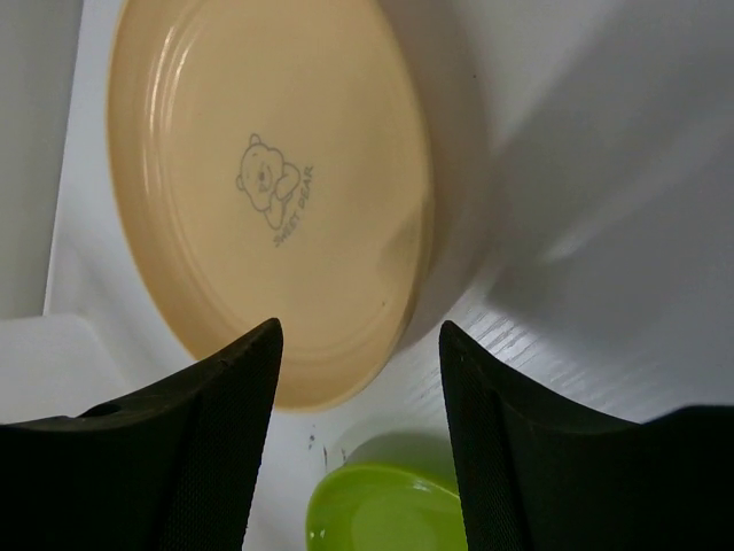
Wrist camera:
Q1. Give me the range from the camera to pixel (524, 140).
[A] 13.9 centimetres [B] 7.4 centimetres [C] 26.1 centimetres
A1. [A] 13.9 centimetres

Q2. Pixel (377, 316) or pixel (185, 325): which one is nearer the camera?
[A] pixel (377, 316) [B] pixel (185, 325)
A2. [A] pixel (377, 316)

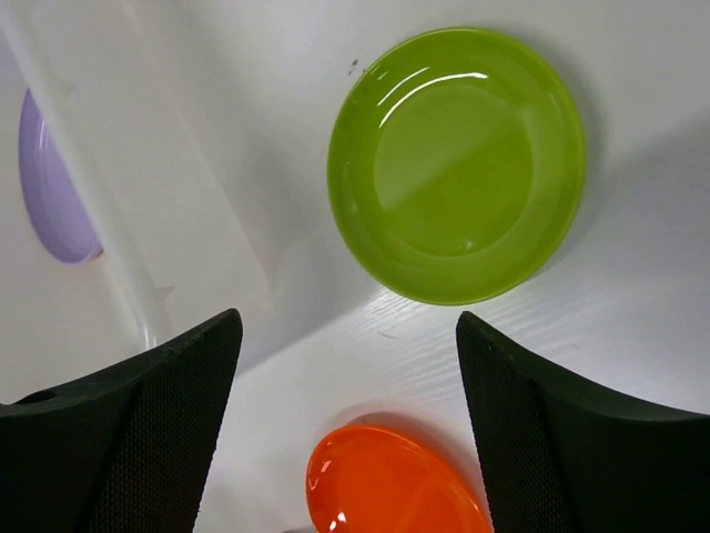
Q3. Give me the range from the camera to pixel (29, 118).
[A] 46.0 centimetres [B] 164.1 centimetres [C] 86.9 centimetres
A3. [A] 46.0 centimetres

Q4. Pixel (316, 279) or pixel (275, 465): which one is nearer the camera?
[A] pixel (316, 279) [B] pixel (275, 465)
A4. [A] pixel (316, 279)

